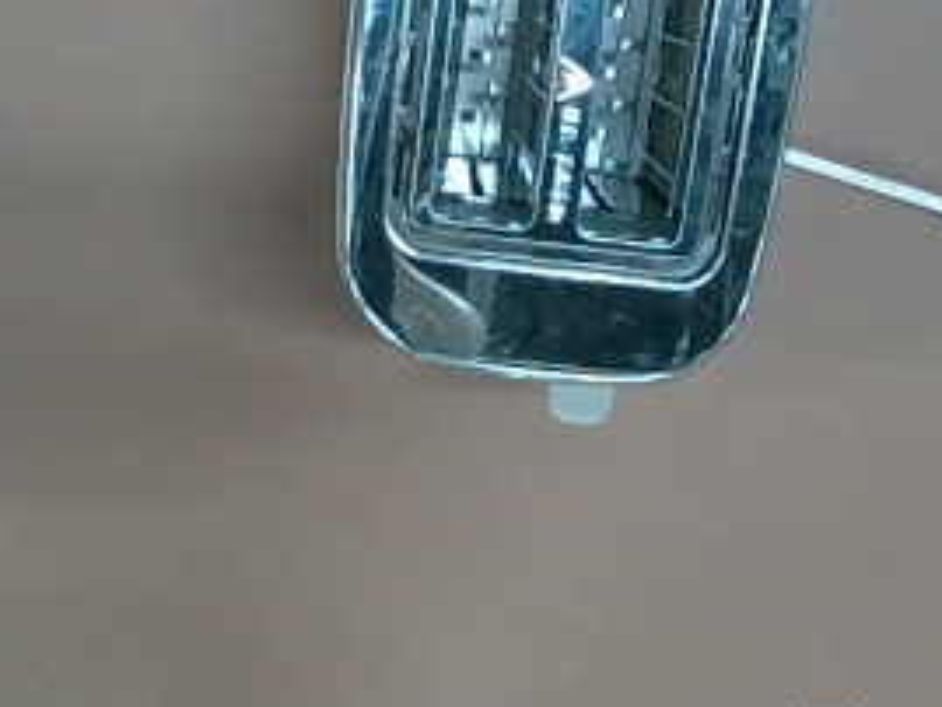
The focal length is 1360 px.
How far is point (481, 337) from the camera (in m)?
0.483
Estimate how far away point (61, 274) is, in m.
0.657
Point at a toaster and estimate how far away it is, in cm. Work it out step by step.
Location: (590, 50)
Edge pixels: (355, 0), (799, 60)
Size in the image = sqrt((799 - 355)^2 + (60 - 0)^2) = 448 px
Real size: about 15.6 cm
Distance from the camera = focal length * real size / size in the image = 1360 * 15.6 / 448 = 47.4 cm
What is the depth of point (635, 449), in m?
0.685
